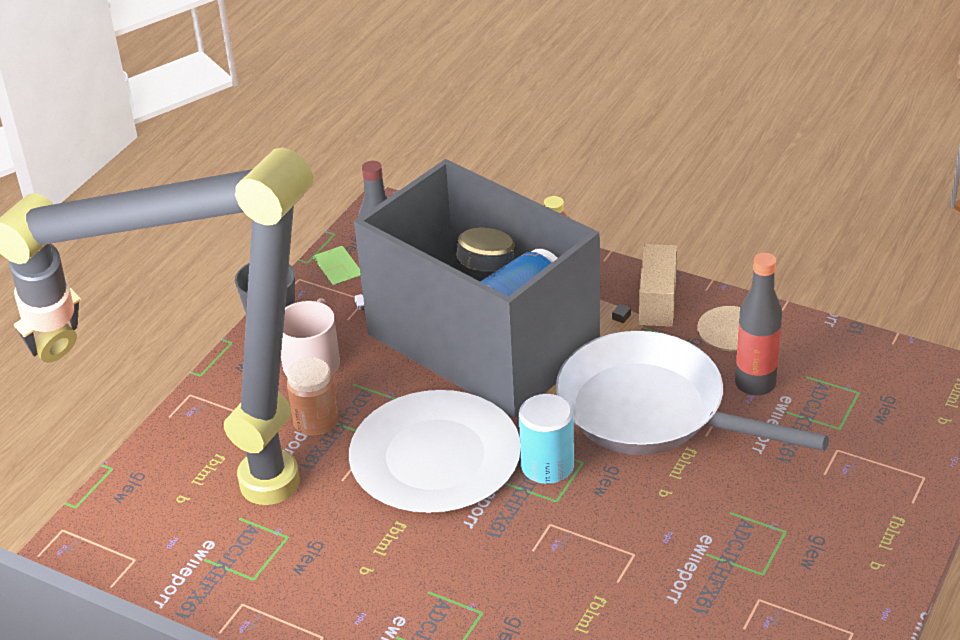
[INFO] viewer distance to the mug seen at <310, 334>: 8.5 ft
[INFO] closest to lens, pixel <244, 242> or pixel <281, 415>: pixel <281, 415>
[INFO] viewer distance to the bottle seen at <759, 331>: 7.8 ft
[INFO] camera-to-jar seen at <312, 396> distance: 7.9 ft
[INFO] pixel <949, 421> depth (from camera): 7.9 ft
